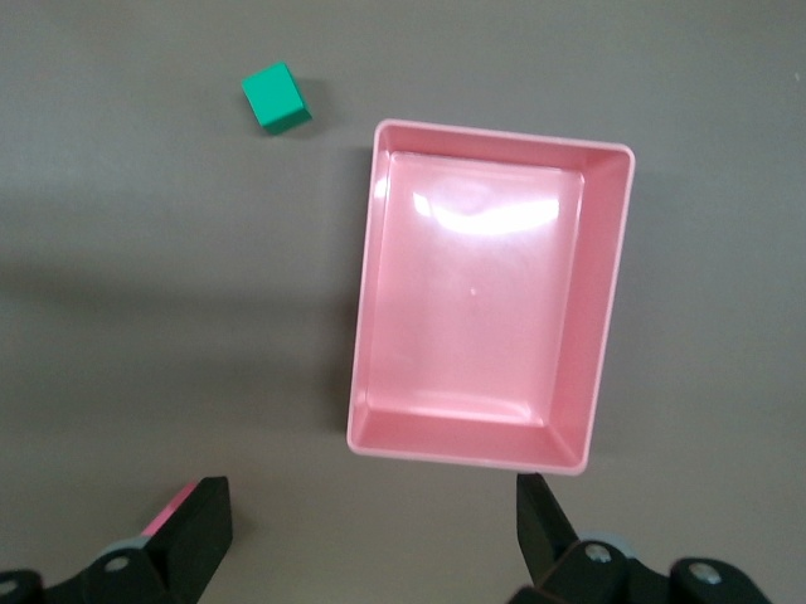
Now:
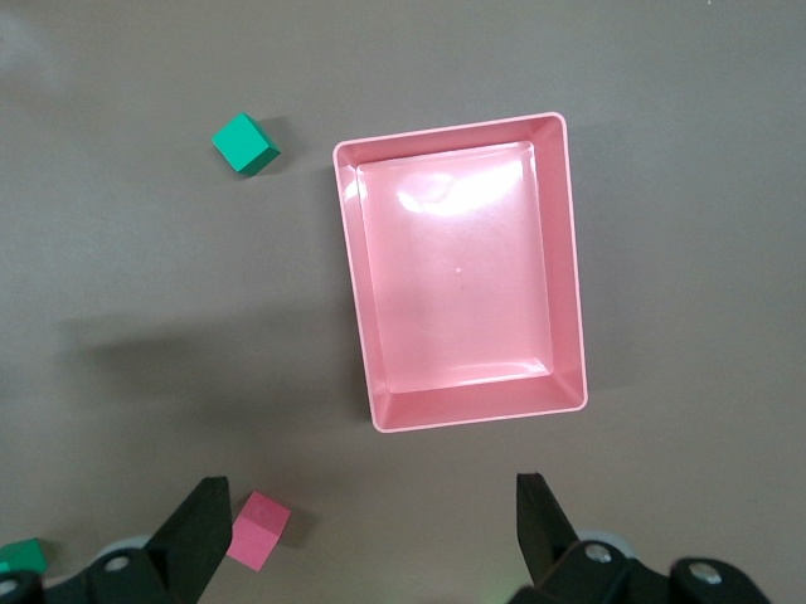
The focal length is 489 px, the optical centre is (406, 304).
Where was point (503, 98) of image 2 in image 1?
[564, 121]
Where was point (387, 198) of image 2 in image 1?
[417, 196]
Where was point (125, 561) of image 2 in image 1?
on the gripper
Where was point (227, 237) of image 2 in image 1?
[230, 195]
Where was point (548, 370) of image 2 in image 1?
[543, 421]
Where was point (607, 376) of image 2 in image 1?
[602, 441]
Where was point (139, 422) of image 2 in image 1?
[77, 377]
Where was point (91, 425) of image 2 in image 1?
[20, 369]
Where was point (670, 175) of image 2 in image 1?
[716, 245]
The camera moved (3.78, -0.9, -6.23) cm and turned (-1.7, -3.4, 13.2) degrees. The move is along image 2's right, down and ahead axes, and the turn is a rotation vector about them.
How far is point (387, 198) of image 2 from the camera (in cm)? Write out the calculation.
In image 1: (417, 196)
Lens distortion: small
With the camera's turn undone = (417, 196) rotated by (1.7, 3.4, -13.2) degrees = (419, 178)
Shift in x = 419 - 387 = 32 px
Pixels from centre = 419 - 406 = 13 px
Depth = (focal length * move right - pixels from centre * move ahead) / shift = (489 * 3.78 - 13 * (-6.23)) / 32 = (1848.42 - (-80.99)) / 32 = 1929.41 / 32 = 60.3 cm
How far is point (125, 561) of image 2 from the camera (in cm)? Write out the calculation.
In image 1: it moves with the camera, so can't triangulate
Estimated depth ~ 10.4 cm
